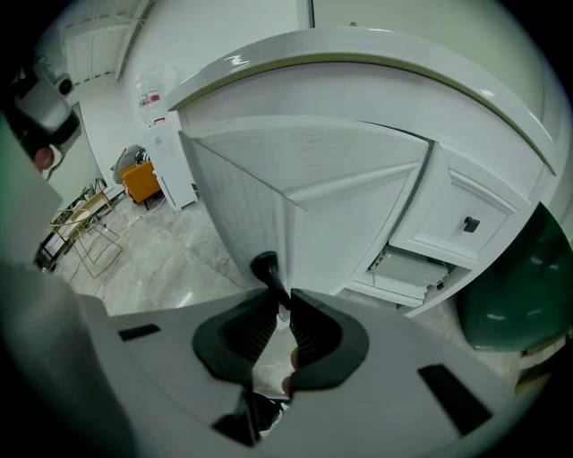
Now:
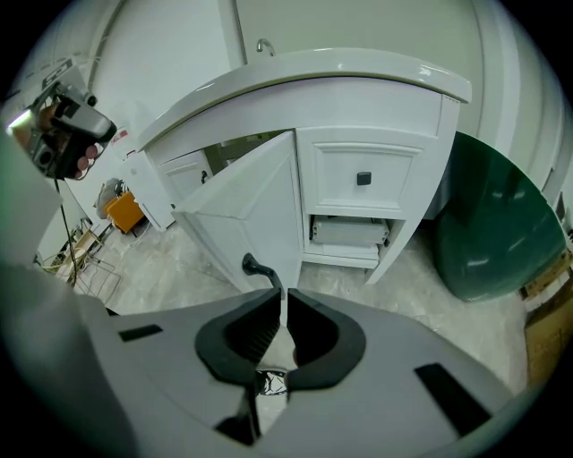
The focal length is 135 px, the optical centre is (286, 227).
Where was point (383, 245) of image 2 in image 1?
[436, 287]
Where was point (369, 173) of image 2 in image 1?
[477, 222]
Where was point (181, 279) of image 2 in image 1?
[188, 271]
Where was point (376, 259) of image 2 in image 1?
[421, 299]
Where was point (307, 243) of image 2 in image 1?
[361, 271]
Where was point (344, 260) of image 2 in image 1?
[391, 296]
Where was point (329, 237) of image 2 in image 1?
[389, 270]
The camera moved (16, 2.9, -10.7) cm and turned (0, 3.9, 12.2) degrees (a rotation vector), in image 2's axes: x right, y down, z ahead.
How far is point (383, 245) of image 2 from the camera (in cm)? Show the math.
In image 1: (436, 287)
Lens distortion: too large to triangulate
Depth by eye ≈ 44.2 cm
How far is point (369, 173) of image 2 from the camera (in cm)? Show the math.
In image 1: (477, 222)
Lens distortion: too large to triangulate
Depth by eye ≈ 24.6 cm
